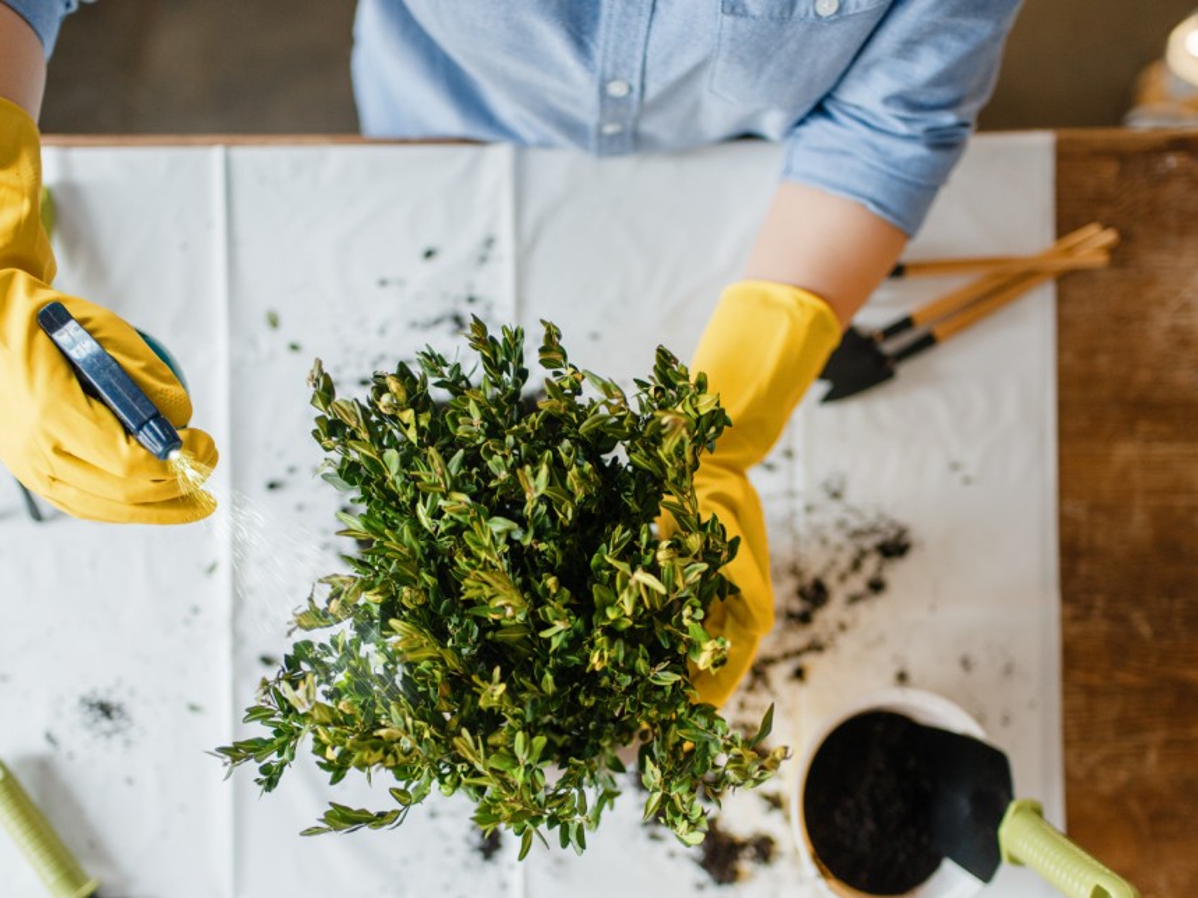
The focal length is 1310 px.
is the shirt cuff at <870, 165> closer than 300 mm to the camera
Nope.
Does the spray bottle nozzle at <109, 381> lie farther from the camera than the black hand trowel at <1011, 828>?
Nope.
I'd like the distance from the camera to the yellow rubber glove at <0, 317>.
About 706 mm.
